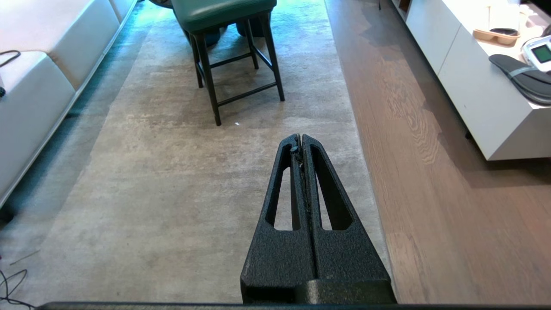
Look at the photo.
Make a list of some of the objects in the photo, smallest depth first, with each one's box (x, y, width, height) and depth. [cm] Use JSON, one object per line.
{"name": "white cabinet", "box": [438, 27, 94, 132], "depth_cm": 111.9}
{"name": "brown tray", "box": [473, 29, 47, 17], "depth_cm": 112.8}
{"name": "gray rug", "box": [0, 0, 390, 304], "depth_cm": 130.7}
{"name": "white sofa", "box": [0, 0, 136, 208], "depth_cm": 149.1}
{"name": "white cabinet", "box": [406, 0, 55, 74], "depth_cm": 151.7}

